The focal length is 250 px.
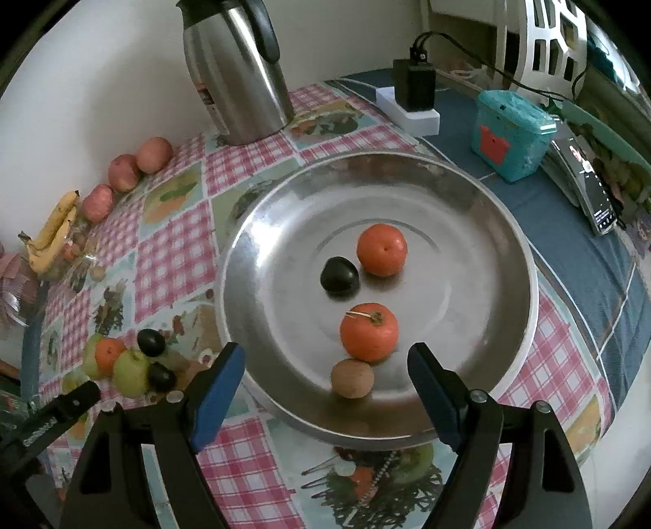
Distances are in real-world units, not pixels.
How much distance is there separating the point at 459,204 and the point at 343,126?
0.20 meters

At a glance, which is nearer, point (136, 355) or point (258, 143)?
point (136, 355)

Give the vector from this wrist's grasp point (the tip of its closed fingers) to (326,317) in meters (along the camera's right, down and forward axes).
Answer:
(0.000, -0.008, 0.055)

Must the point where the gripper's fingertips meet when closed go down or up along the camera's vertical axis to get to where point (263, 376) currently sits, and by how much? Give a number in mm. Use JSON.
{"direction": "down", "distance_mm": 24}

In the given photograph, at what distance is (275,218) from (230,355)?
147 millimetres

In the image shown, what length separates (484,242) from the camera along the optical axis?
173 millimetres

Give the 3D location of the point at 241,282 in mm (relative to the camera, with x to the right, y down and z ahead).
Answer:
(-65, 2, 187)

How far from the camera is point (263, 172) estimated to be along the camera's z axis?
0.28 meters

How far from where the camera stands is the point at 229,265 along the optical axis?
18.4 cm

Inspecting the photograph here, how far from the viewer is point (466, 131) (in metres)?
0.26

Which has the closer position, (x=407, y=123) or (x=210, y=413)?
(x=210, y=413)

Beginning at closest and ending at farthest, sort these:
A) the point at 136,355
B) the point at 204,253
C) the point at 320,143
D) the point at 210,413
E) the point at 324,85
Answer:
the point at 210,413
the point at 136,355
the point at 204,253
the point at 320,143
the point at 324,85

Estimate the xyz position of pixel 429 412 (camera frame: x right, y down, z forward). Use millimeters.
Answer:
(41, 51, 80)

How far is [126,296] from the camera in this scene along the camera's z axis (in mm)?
238

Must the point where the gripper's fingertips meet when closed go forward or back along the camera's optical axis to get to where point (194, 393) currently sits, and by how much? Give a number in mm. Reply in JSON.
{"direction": "back", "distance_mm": 58}

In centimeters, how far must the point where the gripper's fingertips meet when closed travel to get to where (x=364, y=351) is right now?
2.6

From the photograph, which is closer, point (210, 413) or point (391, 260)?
point (210, 413)

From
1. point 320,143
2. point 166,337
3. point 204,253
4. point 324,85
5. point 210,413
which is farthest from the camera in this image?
point 324,85

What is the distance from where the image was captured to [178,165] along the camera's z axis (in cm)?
34.7

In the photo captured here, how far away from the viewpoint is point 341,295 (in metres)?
0.19

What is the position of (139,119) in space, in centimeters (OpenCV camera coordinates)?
(-36.4, -31.5, 31.2)

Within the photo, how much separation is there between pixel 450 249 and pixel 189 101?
512 mm

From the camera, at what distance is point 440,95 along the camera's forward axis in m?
0.32

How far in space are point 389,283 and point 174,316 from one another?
20.0cm

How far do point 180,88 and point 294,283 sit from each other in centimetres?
45.7

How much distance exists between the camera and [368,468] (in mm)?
127

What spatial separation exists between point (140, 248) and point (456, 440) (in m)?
0.37
